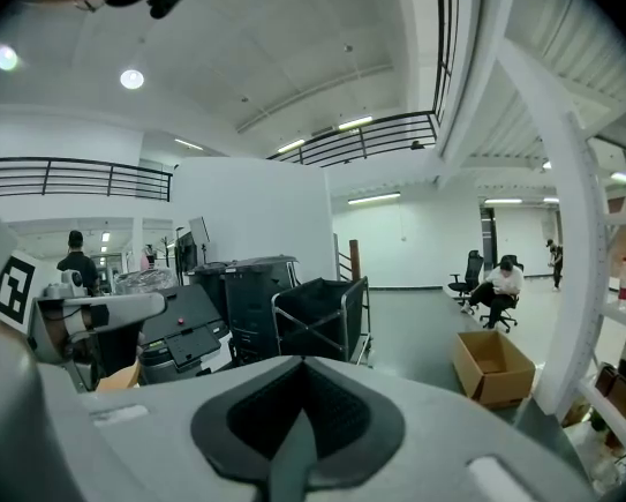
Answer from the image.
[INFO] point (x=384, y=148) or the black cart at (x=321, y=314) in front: black cart at (x=321, y=314)
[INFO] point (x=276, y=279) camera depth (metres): 1.28
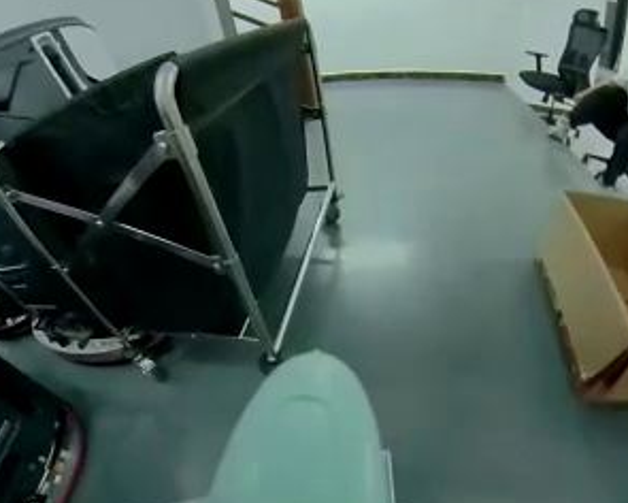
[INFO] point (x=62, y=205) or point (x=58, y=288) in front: point (x=62, y=205)
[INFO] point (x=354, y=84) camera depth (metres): 3.31
